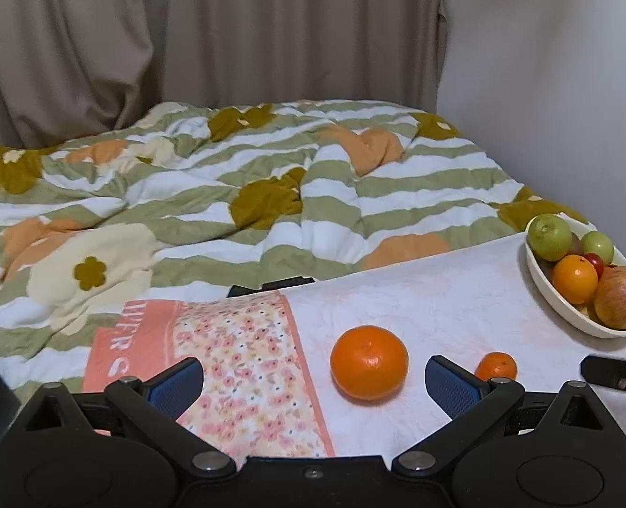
Operator: From this vantage point, how far off is pixel x=417, y=148?
Robot: About 934 millimeters
Operator: Give the depth of pixel x=56, y=331 relative to the camera.
Robot: About 489 millimeters
Operator: Camera-to-pixel x=446, y=303 range?
Robot: About 321 millimeters
